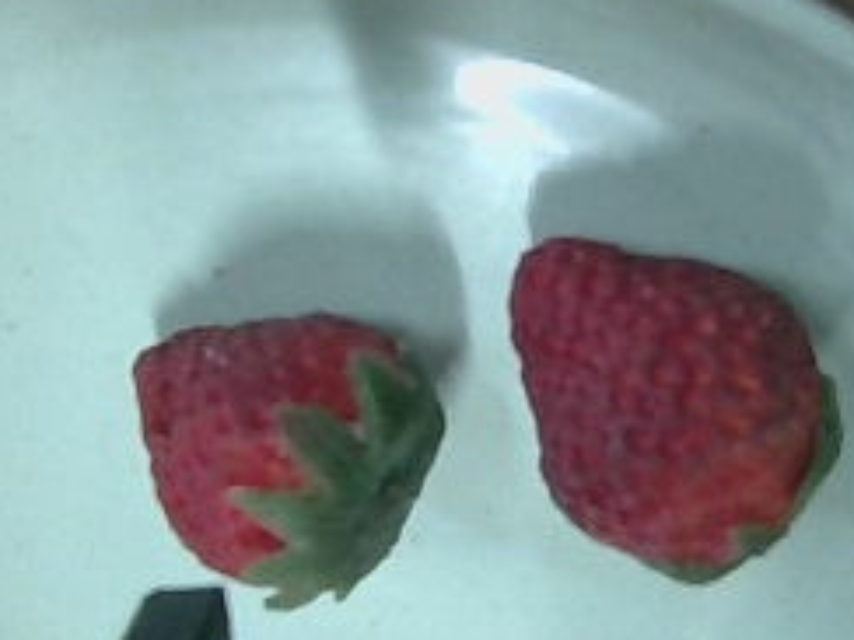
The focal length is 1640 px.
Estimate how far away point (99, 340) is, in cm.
19.1
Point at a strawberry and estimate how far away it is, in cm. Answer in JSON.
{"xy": [299, 424], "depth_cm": 16.9}
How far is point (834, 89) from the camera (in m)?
0.15
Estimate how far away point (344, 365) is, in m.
0.17
